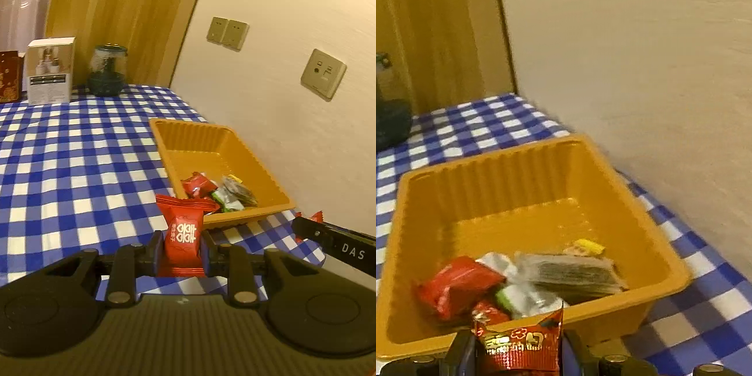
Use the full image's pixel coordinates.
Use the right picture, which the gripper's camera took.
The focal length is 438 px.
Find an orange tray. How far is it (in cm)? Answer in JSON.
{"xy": [424, 234], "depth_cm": 43.8}
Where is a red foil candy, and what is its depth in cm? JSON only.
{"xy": [520, 348], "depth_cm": 13.3}
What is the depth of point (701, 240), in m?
0.396
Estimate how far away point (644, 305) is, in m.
0.285
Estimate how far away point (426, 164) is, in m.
0.658
